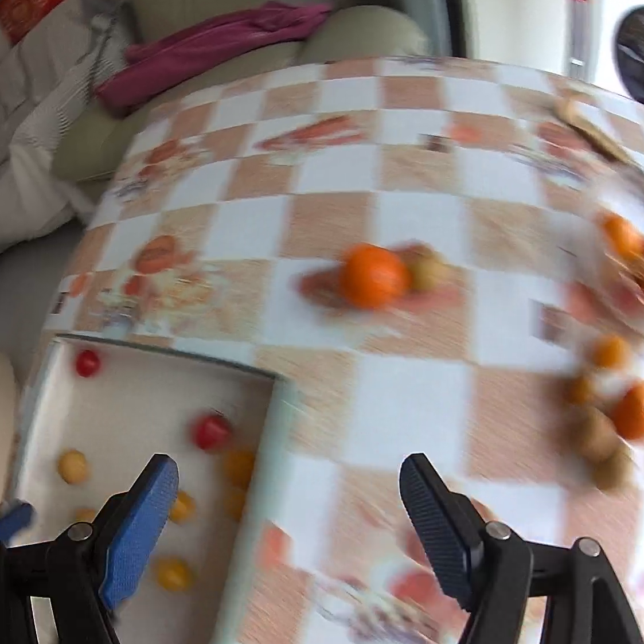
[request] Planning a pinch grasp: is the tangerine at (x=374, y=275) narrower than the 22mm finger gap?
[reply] no
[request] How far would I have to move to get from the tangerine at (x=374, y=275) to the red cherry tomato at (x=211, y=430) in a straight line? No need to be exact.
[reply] approximately 121mm
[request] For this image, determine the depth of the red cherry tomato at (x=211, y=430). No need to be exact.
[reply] approximately 188mm
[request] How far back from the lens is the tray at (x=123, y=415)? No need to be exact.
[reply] approximately 232mm
